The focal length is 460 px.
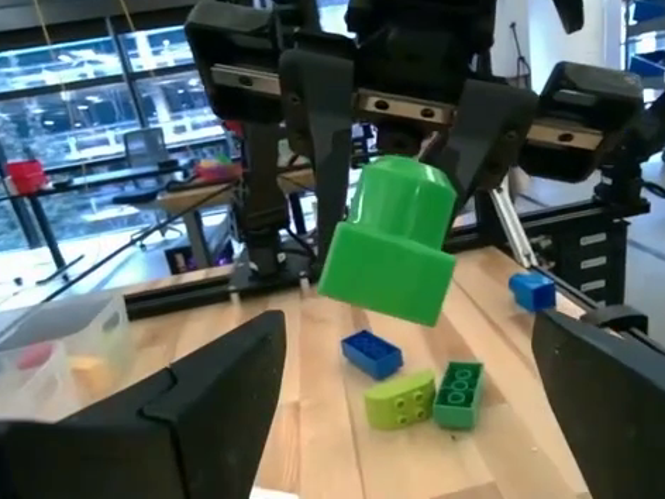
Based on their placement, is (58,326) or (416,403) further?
(58,326)

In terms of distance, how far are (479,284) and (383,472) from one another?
33.3 centimetres

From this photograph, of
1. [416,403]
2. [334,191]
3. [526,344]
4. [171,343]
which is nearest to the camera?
[334,191]

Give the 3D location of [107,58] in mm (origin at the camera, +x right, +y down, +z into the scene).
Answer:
(-1946, -1665, 4168)

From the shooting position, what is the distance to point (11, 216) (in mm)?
4529

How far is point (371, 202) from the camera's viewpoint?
11.6 cm

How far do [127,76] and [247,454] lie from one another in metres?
4.75

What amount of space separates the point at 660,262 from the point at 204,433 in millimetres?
2970

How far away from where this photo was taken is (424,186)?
0.371 ft

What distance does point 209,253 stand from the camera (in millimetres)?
2128

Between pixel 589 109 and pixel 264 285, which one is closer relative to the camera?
pixel 589 109

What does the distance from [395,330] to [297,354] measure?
114 mm

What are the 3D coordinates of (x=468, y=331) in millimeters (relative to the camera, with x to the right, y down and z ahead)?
(150, 91, 490)

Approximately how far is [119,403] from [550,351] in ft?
0.27

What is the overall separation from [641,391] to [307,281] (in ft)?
2.10

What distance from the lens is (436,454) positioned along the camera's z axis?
33.4cm

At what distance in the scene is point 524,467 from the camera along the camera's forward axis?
304 millimetres

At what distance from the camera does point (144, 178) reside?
4.17 metres

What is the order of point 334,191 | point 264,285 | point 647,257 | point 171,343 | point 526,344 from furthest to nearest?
point 647,257
point 264,285
point 171,343
point 526,344
point 334,191

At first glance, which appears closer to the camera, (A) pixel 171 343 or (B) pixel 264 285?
(A) pixel 171 343

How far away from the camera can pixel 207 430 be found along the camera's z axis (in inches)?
2.69

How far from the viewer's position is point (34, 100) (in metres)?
4.27

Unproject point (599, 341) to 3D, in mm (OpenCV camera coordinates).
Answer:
(50, 17, 81)
